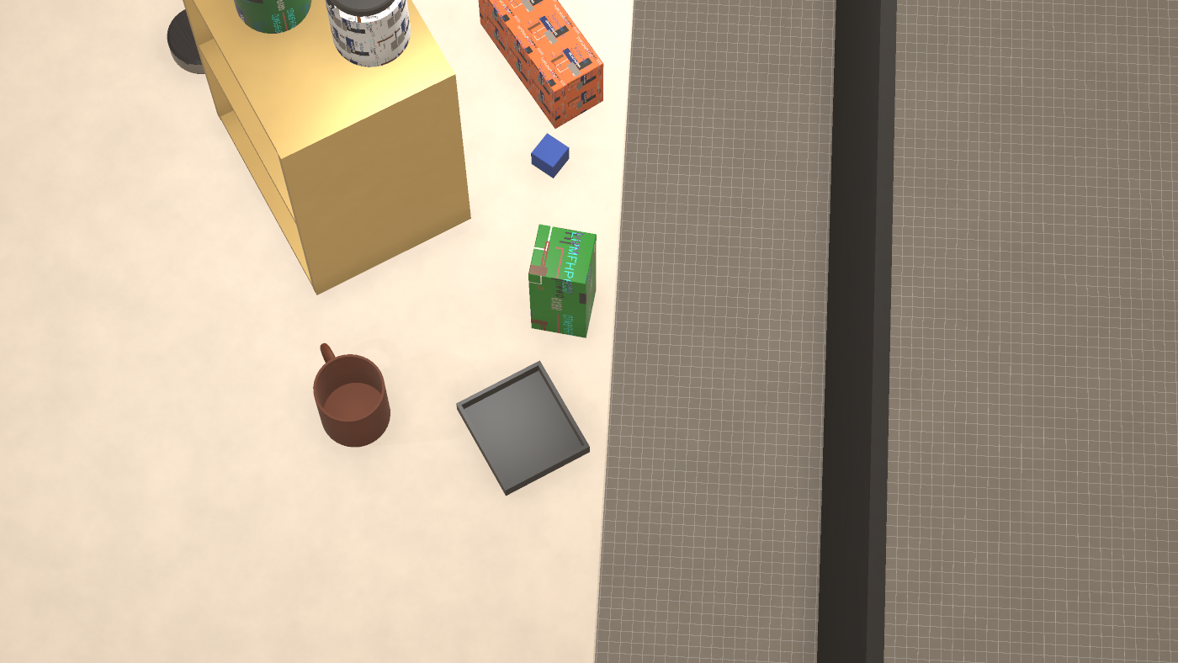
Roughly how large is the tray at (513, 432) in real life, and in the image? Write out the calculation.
True size ≈ 11.9 cm
Endpoints: (480, 451), (565, 404)
Size in the image = √((565 - 480)² + (451 - 404)²) = 97 px
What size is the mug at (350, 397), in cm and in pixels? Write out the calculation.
True size ≈ 11.3 cm
Endpoints: (341, 355), (361, 446)
Size in the image = √((361 - 341)² + (446 - 355)²) = 93 px
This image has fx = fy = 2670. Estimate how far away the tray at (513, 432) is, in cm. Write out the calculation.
Depth = focal length · true size / size in the image = 2670 · 11.9 / 97 = 327.6 cm
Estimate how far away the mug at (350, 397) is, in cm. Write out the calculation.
Depth = focal length · true size / size in the image = 2670 · 11.3 / 93 = 324.4 cm
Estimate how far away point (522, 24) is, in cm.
333.7
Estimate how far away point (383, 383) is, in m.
3.181
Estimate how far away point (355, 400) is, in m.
3.271
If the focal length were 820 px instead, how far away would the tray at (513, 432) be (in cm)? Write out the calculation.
Depth = focal length · true size / size in the image = 820 · 11.9 / 97 = 100.6 cm
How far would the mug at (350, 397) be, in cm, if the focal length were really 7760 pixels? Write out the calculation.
Depth = focal length · true size / size in the image = 7760 · 11.3 / 93 = 942.9 cm
